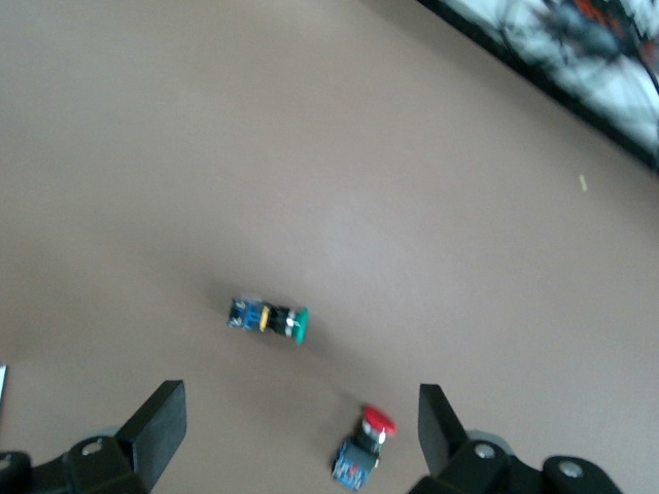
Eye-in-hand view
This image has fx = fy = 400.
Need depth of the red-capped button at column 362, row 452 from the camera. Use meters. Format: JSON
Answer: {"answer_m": 0.404}
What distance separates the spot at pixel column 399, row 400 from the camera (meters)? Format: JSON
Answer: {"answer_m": 0.432}
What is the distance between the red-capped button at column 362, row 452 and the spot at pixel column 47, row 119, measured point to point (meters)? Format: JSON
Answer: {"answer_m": 0.496}
